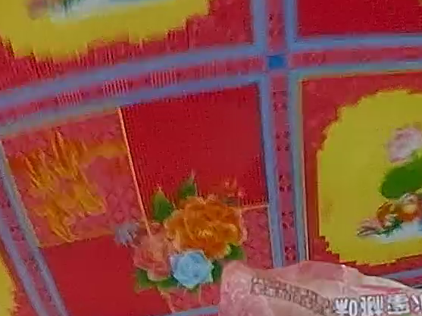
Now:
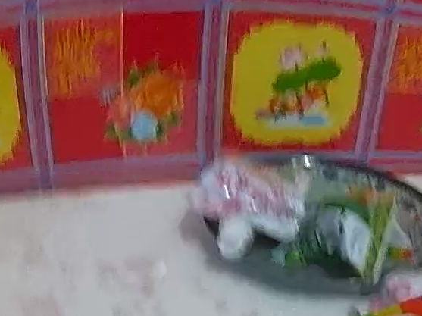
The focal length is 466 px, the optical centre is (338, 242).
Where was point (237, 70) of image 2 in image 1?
[324, 172]
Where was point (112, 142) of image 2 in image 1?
[149, 291]
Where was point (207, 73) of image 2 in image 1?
[278, 184]
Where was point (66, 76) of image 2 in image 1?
[58, 217]
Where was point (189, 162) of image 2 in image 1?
hidden
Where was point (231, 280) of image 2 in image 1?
out of view
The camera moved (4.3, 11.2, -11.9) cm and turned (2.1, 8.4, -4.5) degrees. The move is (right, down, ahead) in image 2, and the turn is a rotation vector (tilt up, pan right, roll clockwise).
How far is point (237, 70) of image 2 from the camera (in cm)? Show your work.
Match in image 1: (324, 172)
Lens distortion: too large to triangulate
Estimated depth ≈ 35.6 cm
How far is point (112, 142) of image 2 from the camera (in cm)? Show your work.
Match in image 1: (149, 291)
Lens distortion: too large to triangulate
Estimated depth ≈ 34.9 cm
